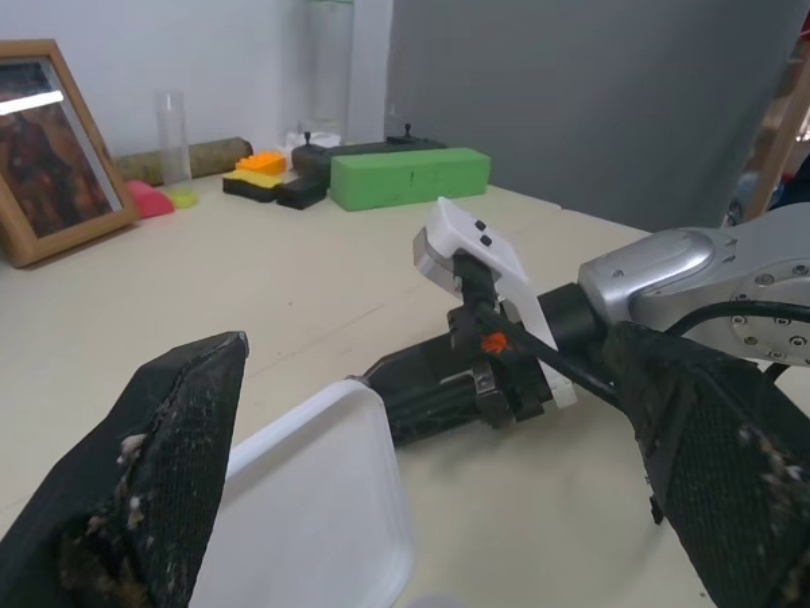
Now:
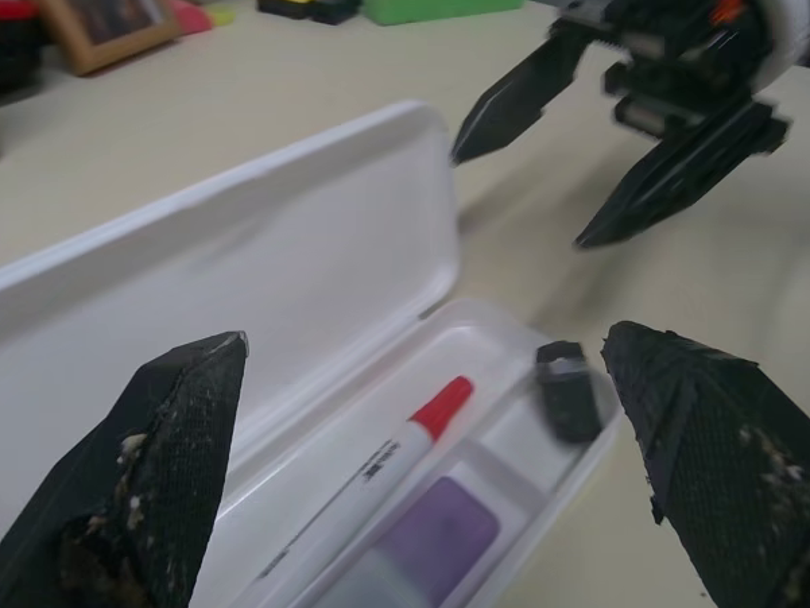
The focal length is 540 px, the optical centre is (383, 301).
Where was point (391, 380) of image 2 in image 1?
out of view
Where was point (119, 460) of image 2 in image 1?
on the gripper
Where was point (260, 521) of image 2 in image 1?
out of view
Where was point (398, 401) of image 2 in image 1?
out of view
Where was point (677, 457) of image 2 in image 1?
on the gripper
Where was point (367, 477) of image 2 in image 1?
out of view
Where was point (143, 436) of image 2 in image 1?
on the gripper
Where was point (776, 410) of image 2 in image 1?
on the gripper
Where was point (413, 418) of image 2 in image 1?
out of view
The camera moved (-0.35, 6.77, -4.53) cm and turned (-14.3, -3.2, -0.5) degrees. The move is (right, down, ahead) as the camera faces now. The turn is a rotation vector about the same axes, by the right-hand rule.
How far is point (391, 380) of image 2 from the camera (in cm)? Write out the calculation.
Same point in image 1: out of view, so can't triangulate
Depth ≈ 24.2 cm
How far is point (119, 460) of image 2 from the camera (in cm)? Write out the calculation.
Same point in image 1: it moves with the camera, so can't triangulate
Depth ≈ 6.1 cm
